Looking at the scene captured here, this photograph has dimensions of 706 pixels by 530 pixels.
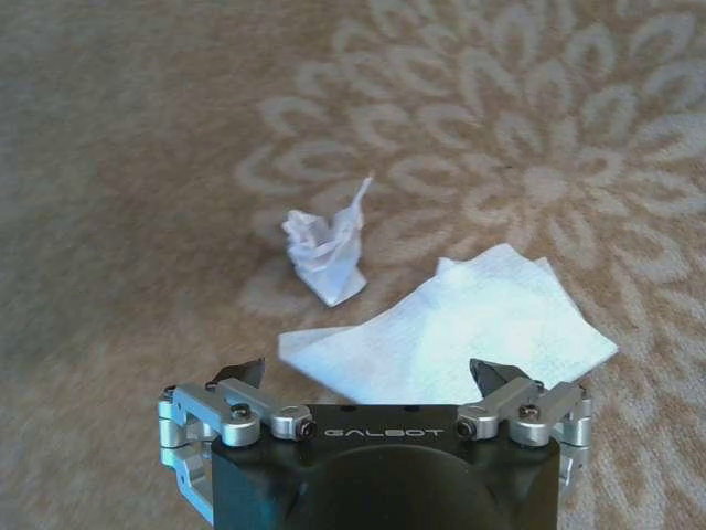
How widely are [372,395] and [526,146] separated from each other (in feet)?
0.74

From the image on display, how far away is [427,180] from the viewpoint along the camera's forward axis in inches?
13.18

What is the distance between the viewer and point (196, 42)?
0.39m

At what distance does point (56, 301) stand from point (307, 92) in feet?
0.83

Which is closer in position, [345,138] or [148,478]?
[148,478]

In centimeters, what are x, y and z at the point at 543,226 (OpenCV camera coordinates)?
(14.2, -3.2, 31.8)

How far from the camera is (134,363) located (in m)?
0.30

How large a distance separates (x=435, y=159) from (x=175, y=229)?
0.677 ft

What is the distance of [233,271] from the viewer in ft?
1.04

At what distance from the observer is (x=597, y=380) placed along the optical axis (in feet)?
0.92

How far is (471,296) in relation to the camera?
11.63 inches

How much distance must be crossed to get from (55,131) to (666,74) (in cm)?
51.2

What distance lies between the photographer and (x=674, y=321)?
291 mm

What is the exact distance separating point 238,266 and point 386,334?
118 mm

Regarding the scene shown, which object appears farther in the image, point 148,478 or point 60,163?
point 60,163

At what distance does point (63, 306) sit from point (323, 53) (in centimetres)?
29.2

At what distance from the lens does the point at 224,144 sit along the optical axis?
13.82 inches

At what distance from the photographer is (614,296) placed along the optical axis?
0.30 m

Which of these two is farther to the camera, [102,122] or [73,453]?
[102,122]

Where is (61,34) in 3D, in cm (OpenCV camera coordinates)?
(-26.6, -21.8, 39.6)

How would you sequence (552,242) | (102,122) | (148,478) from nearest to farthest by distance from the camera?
(148,478) → (552,242) → (102,122)

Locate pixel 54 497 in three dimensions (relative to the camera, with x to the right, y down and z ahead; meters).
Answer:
(-0.186, 0.143, 0.272)

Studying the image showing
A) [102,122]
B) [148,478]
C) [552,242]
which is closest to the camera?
[148,478]
